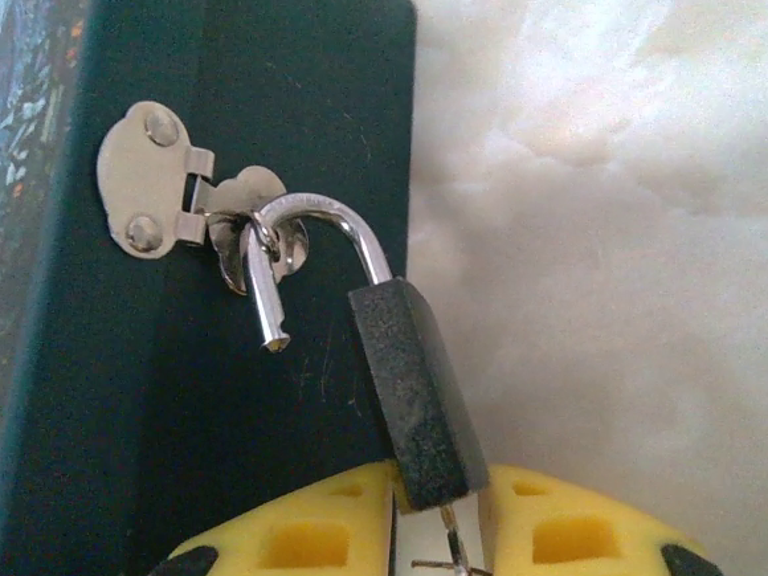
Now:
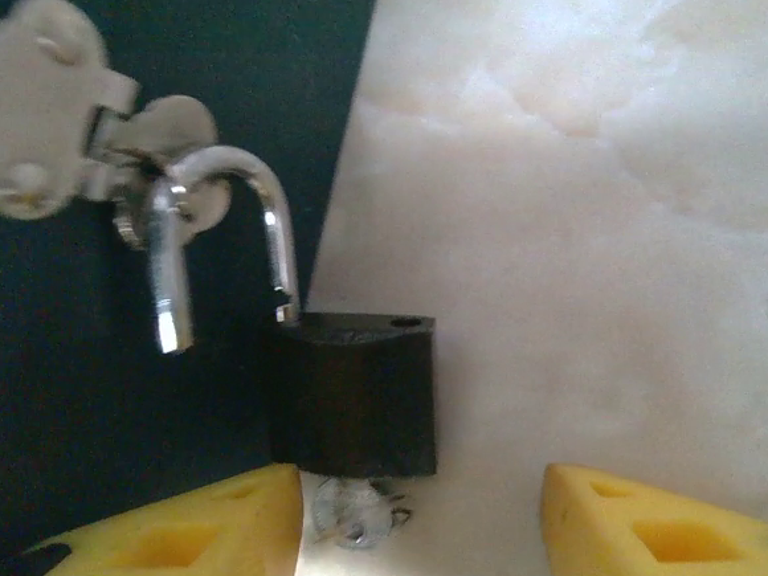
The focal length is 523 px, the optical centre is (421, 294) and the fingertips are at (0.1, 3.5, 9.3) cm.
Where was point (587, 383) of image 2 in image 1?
[643, 399]
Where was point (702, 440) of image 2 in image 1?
out of view
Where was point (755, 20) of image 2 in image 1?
[740, 17]
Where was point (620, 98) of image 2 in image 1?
[622, 122]
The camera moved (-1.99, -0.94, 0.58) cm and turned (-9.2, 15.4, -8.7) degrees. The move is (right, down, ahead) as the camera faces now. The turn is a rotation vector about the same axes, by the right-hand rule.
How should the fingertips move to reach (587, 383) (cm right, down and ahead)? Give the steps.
Same point in image 1: (643, 399)
Lens distortion: small
Corrected for the turn = (643, 399) rotated by (9.2, -15.4, 8.7) degrees = (478, 329)
Disparity in x = 478 - 587 = -109 px
Pixels from centre = 478 - 421 = 57 px
Depth = (focal length * move right - pixels from centre * move ahead) / disparity = (523 * (-1.99) - 57 * 0.58) / (-109) = (-1040.77 - 33.06) / (-109) = -1073.83 / (-109) = 9.9 cm
Right of the camera = (x - centre x) * depth / focal length = (587 - 421) * 9.9 / 523 = 3.1 cm
Down from the camera = (y - centre y) * depth / focal length = (383 - 294) * 9.9 / 523 = 1.7 cm
From the fingertips = (right, down, depth) - fingertips = (3.1, 1.7, 9.9) - (0.1, 3.5, 9.3) = (3.0, -1.8, 0.6) cm
Would closing now pinch that exact spot? maybe
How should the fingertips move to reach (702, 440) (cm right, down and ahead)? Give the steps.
Same point in image 1: out of view, so can't triangulate
Estimated depth ≈ 8.8 cm
Right of the camera = (x - centre x) * depth / focal length = (702 - 421) * 8.8 / 523 = 4.7 cm
Down from the camera = (y - centre y) * depth / focal length = (440 - 294) * 8.8 / 523 = 2.5 cm
From the fingertips = (right, down, depth) - fingertips = (4.7, 2.5, 8.8) - (0.1, 3.5, 9.3) = (4.6, -1.0, -0.5) cm
Would closing now pinch that exact spot? maybe
